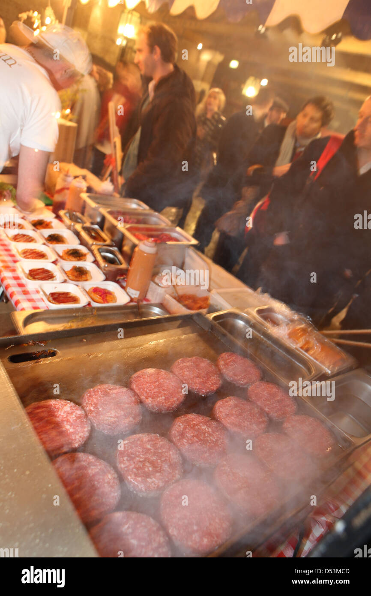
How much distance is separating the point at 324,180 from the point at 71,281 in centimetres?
320

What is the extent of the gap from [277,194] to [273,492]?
12.7ft

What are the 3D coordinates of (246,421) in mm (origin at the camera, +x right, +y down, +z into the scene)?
(340, 685, 1859)

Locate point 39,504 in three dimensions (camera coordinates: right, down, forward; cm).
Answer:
(-44, 62, 101)

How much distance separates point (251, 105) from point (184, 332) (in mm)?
5651

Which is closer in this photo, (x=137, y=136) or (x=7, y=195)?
(x=7, y=195)

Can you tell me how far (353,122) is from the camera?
4887 millimetres

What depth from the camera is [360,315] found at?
14.0ft

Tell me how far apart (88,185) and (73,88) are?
336 cm

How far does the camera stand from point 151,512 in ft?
4.54

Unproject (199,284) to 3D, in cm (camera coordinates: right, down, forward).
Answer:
(13, -12, 302)

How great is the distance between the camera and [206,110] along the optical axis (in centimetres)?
692

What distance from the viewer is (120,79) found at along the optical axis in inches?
282

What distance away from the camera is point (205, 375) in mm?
1997

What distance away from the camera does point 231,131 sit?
5.95 meters

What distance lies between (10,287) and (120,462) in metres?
1.55

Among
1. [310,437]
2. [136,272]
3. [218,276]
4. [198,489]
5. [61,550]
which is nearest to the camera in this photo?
[61,550]

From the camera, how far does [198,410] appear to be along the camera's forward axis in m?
1.88

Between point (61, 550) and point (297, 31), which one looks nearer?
point (61, 550)

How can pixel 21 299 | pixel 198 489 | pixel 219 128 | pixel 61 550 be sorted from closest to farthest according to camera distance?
pixel 61 550, pixel 198 489, pixel 21 299, pixel 219 128

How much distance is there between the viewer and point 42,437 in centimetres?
143

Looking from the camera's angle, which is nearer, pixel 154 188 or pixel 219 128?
pixel 154 188

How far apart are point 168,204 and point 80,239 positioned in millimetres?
2467
